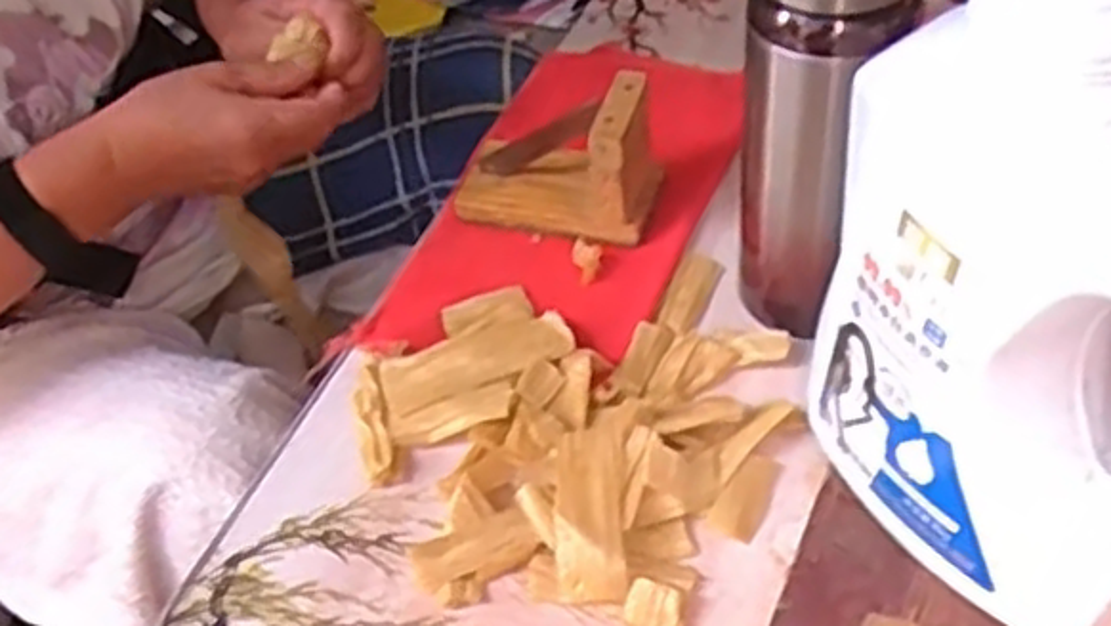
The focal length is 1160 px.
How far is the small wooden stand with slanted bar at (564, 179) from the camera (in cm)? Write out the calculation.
Opposite edges: (464, 176), (663, 176)
Real span ≈ 11.3 cm
Span in pixels = 663 − 464 = 199 px
Distance from the camera = focal length × real span / span in pixels = 1160 × 11.3 / 199 = 65.9 cm
